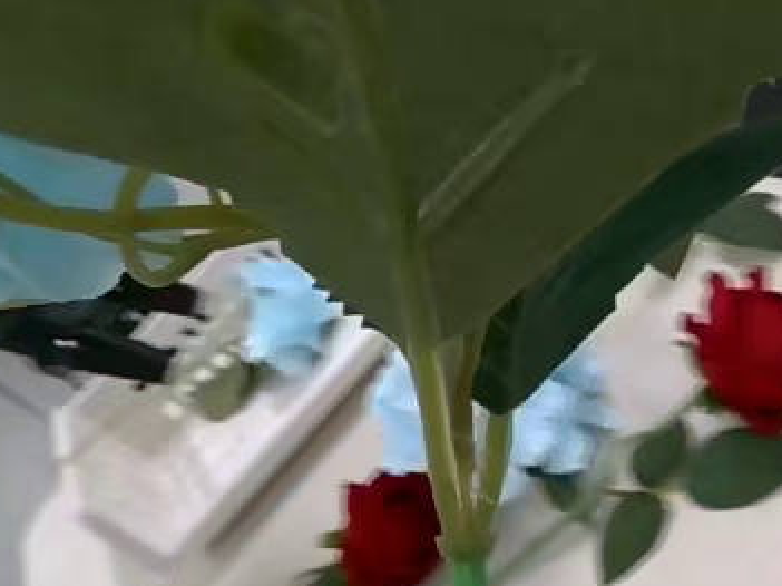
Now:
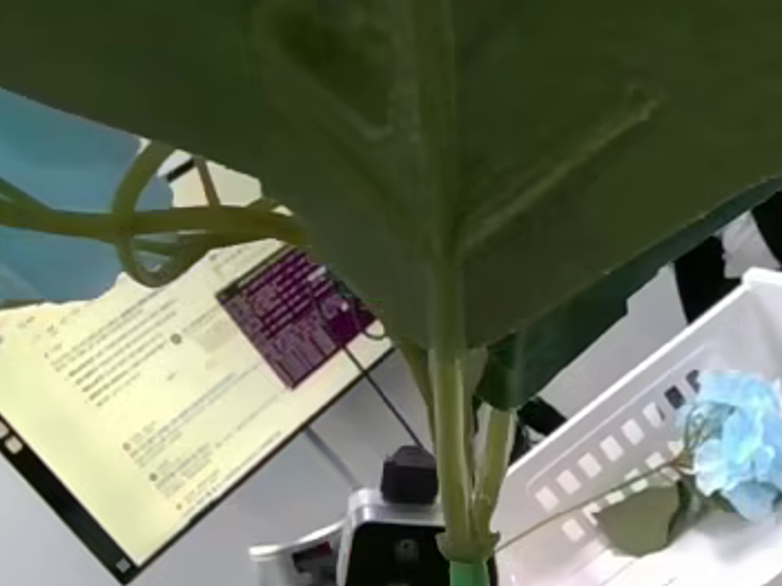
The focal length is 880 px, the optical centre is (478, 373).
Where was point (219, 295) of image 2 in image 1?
out of view
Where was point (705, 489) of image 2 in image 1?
[251, 358]
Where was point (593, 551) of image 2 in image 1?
[192, 424]
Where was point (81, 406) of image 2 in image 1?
out of view
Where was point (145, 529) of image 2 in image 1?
out of view
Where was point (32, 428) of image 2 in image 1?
out of view
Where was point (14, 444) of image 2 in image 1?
out of view
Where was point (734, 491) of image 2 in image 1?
[274, 356]
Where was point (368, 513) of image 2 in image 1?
out of view
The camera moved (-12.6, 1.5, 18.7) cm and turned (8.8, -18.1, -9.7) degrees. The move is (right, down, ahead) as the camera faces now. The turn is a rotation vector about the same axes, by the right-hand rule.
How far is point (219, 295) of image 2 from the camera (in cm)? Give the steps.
Match in image 1: out of view, so can't triangulate
Depth by eye ≈ 197.6 cm
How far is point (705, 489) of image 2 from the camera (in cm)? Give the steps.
Match in image 1: (251, 358)
Lens distortion: small
With the camera's turn undone = (251, 358) rotated by (-8.8, 18.1, 9.7) degrees = (527, 479)
Disparity in x = 527 - 705 = -178 px
Pixels from centre = 527 - 478 = 49 px
Depth = (focal length × move right - pixels from centre × move ahead) / disparity = (880 × (-12.6) - 49 × 18.7) / (-178) = (-11088 - 916.3) / (-178) = -12004.3 / (-178) = 67.4 cm
